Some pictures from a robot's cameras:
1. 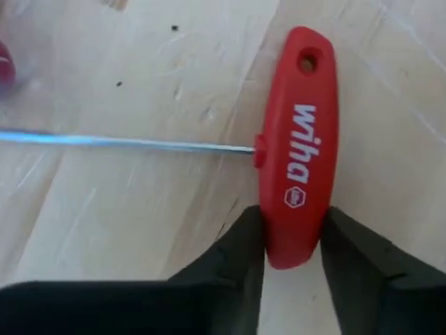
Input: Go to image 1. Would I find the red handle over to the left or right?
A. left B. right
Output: B
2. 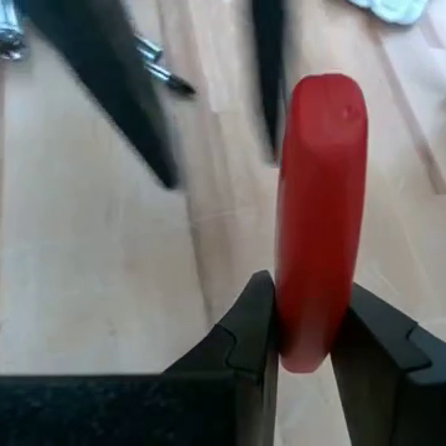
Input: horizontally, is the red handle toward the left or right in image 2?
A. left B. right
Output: B
